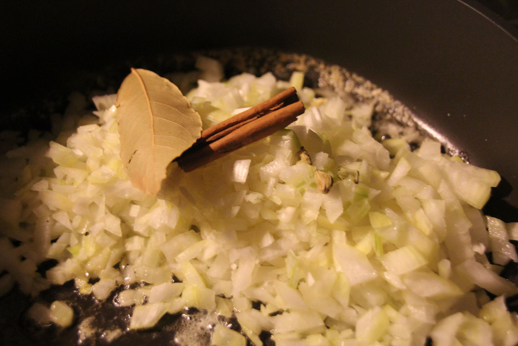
The physical width of the dried bay leaf comes out to 0.037 meters.
In camera coordinates, the cinnamon stick at [242, 129] has a depth of 0.198 meters.
The cinnamon stick at [242, 129] is roughly 0.014 meters across.
